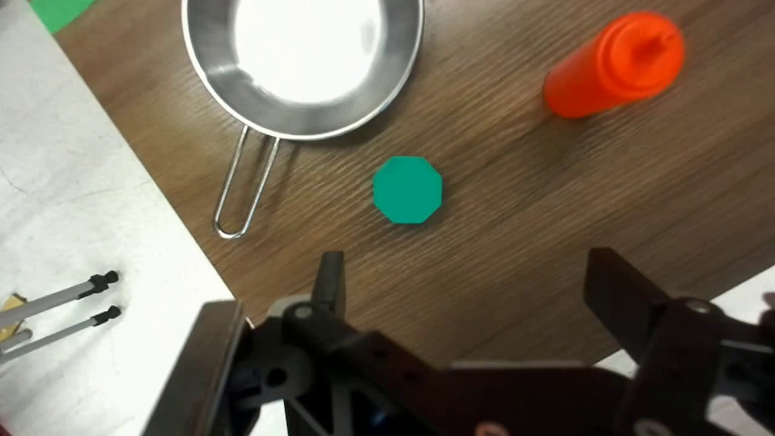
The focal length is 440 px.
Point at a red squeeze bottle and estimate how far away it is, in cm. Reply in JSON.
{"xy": [614, 67], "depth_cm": 18.0}
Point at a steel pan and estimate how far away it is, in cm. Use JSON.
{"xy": [303, 63], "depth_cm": 27.8}
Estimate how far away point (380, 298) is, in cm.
29.7
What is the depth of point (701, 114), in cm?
27.1
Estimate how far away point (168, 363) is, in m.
1.045
